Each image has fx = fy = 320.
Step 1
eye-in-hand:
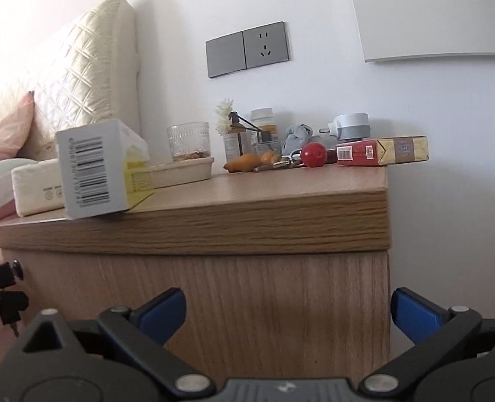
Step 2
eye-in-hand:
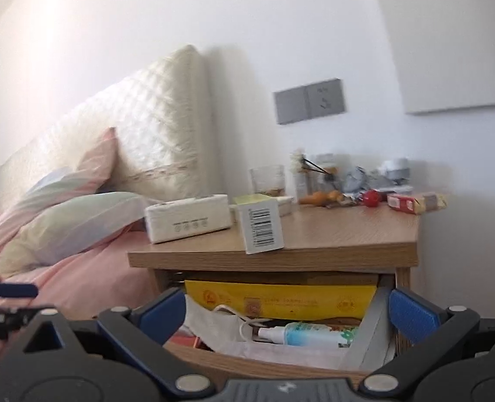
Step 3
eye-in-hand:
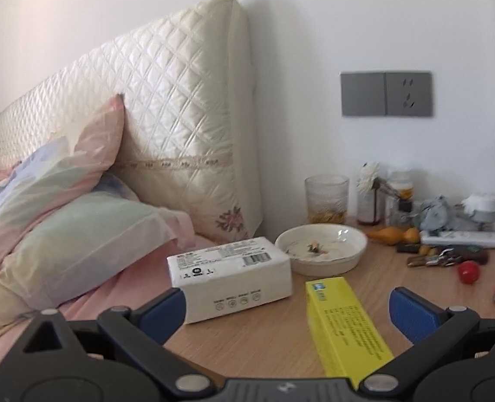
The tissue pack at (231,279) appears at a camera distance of 34.8 centimetres.
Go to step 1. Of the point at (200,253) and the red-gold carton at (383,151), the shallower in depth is the point at (200,253).
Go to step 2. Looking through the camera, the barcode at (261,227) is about 32.5 centimetres away.
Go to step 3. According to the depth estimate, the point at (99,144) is 67.8 centimetres from the camera.
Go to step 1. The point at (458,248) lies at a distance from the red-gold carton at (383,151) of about 41.9 centimetres.
